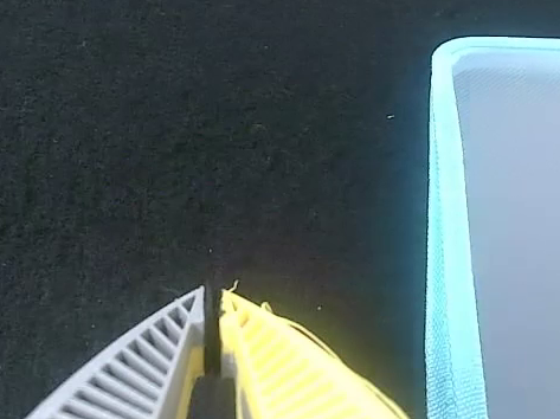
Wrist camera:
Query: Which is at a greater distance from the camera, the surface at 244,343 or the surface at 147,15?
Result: the surface at 147,15
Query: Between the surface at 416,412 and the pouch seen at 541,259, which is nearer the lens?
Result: the surface at 416,412
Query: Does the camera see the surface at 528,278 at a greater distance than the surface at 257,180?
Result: no
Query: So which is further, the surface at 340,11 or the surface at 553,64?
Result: the surface at 340,11
